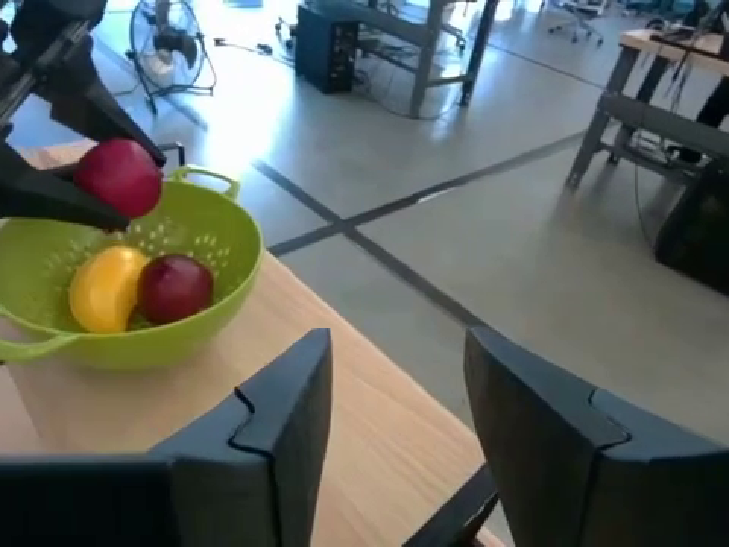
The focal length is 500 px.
**Question:** What direction, left or right, puts the gripper in line with the yellow fruit at [108, 289]?
**Answer:** left

**Question:** Fingertips to the red fruit at [178, 286]: how far in centimeters?
**Answer:** 22.3

**Question:** If the hand keeps moving straight where it points, how far until the fingertips are level with the yellow fruit at [108, 289] in centimeters?
**Answer:** 17.9

